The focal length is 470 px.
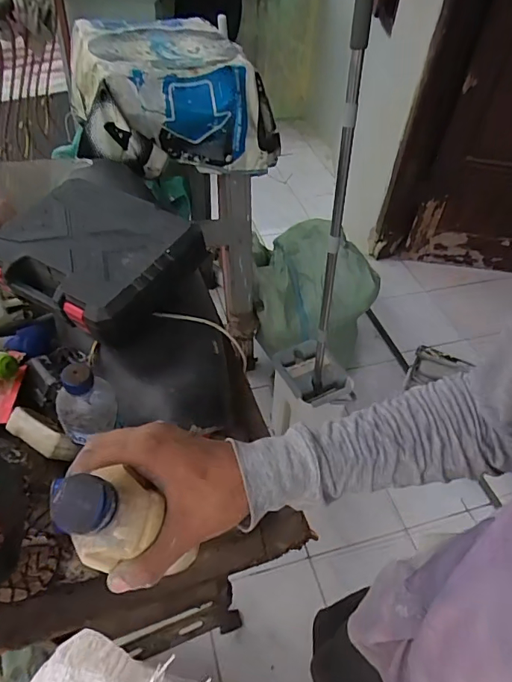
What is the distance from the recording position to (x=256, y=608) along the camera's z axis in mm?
1194

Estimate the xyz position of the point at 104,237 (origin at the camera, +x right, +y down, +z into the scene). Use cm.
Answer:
(-23.6, -16.2, 73.3)

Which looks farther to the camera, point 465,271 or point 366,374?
point 465,271

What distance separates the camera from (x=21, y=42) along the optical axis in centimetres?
174.2

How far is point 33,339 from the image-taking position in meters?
0.75

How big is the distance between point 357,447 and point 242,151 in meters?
0.94

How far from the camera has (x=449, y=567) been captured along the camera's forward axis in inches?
14.21

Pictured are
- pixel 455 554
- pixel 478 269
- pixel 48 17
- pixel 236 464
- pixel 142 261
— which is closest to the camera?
pixel 236 464

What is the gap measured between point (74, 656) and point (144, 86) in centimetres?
100.4

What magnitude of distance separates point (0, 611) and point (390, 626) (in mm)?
437

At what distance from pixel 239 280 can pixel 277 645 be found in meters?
1.00

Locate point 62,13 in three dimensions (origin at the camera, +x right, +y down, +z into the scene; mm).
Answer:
(-804, -1359, 1948)

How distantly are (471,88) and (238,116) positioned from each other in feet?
3.58

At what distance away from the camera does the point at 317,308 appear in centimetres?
151.7

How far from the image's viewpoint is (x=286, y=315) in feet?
4.89

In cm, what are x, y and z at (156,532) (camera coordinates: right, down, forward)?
(-6.4, 12.2, 29.9)

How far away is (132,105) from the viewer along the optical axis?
101.0cm

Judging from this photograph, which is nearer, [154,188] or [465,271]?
[154,188]

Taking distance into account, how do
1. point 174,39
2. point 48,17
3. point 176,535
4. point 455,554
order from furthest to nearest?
point 48,17 → point 174,39 → point 455,554 → point 176,535

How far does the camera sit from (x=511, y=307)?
1966mm

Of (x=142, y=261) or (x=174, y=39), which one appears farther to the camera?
(x=174, y=39)

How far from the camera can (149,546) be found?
0.29 metres

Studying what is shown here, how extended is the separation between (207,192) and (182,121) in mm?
664
